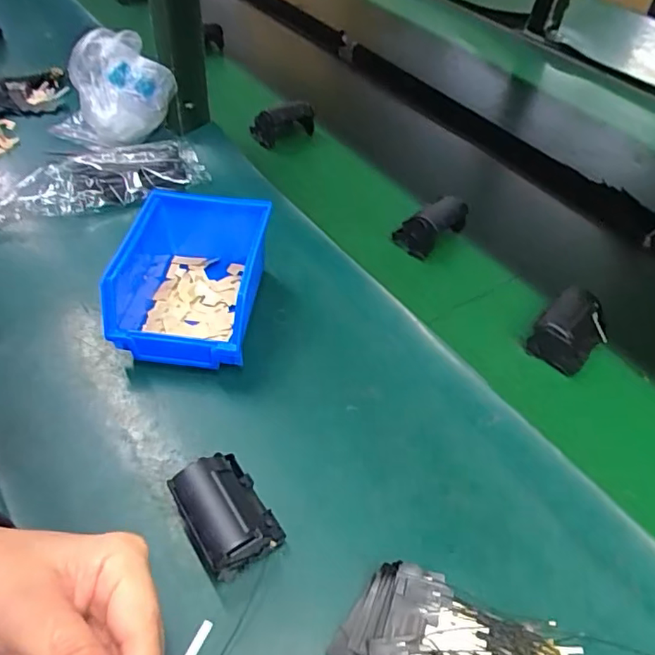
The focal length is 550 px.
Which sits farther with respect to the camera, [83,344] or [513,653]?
[83,344]

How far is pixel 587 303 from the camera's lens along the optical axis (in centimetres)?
46.1

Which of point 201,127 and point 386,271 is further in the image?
point 201,127

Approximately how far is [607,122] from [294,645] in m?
0.817

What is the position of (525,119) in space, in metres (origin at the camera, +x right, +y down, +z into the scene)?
(0.291, -0.306, 0.806)

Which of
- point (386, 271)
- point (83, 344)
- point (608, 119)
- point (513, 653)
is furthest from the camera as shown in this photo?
point (608, 119)

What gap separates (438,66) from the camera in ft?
3.007

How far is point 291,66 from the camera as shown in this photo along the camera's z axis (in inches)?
39.30

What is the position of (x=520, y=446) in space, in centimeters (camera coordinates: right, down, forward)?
(14.3, 8.8, 40.7)

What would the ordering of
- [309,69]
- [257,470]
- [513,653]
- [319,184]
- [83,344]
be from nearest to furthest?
[513,653], [257,470], [83,344], [319,184], [309,69]

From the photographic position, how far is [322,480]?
0.389 metres

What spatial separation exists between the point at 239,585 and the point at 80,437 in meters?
0.163

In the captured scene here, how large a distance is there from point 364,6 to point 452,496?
39.73 inches

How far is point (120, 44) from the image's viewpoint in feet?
2.041

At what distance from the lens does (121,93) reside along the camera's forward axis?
1.983 ft

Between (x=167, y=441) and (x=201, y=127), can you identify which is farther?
(x=201, y=127)

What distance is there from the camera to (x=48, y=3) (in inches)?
35.57

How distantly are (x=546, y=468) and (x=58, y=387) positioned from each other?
37.4cm

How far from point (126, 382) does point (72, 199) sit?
0.764 ft

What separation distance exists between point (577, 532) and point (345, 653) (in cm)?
17.4

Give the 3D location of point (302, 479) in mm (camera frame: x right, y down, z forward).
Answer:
(-18, 108, 388)

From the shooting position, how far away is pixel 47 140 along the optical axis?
2.099 ft

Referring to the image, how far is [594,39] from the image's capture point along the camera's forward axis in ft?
3.464
